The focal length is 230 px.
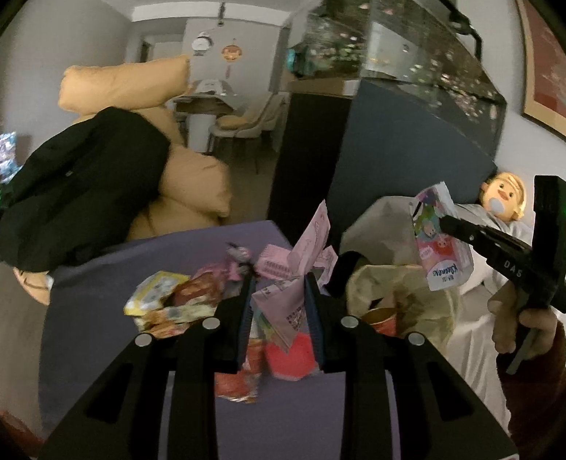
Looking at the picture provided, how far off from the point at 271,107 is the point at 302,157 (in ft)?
6.23

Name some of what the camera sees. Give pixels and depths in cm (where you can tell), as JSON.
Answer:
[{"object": "pink basket", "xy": [276, 268], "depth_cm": 38.9}, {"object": "open translucent trash bag", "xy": [407, 286], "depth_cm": 44.1}, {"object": "red lid", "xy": [290, 355]}, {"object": "purple table", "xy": [126, 341]}, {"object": "tissue pack", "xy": [441, 250], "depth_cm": 19.7}, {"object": "orange packet", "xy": [236, 377], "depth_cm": 21.1}]

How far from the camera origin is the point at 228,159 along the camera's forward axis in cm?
261.8

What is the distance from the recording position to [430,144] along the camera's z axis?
1.693 feet

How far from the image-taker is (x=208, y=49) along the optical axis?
292.3 centimetres

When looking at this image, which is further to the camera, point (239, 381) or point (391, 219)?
point (391, 219)

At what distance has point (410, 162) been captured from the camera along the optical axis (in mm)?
533

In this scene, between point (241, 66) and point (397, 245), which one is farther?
point (241, 66)

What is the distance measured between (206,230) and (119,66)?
0.91 metres

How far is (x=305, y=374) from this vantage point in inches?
9.06

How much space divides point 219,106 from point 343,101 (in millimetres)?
2318

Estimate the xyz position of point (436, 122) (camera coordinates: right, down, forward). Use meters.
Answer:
(0.443, -0.305, 0.478)

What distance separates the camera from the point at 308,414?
0.20 meters

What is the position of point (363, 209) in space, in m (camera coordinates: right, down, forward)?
(0.219, -0.056, 0.581)

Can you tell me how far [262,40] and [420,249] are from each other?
4570mm

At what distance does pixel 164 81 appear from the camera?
705mm

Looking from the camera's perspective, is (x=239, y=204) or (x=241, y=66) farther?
(x=241, y=66)

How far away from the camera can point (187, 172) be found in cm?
57.3
